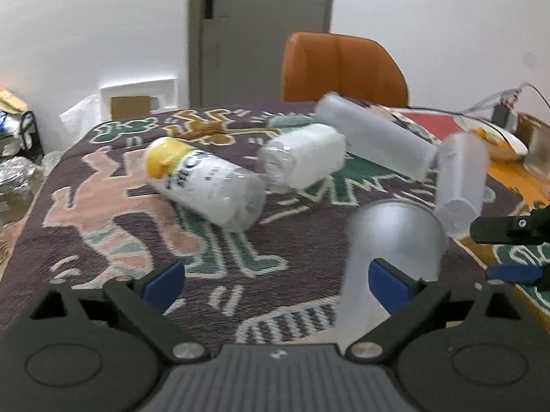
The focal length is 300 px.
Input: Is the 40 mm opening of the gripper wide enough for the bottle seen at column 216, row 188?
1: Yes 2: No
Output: 2
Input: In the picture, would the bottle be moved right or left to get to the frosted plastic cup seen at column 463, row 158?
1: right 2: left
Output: 1
